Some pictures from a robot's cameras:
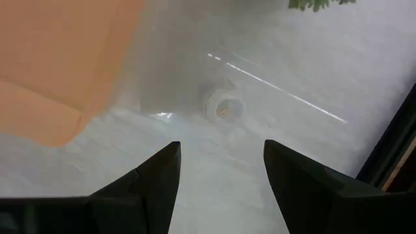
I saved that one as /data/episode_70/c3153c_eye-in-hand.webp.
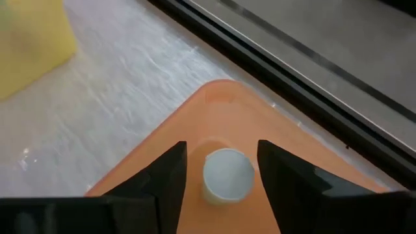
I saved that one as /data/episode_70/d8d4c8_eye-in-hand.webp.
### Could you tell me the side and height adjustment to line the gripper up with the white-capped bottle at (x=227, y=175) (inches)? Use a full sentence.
The planar move that aligns the end effector with the white-capped bottle at (x=227, y=175) is 0.0 inches right and 0.5 inches down.

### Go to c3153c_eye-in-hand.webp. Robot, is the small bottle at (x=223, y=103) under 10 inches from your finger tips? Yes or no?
yes

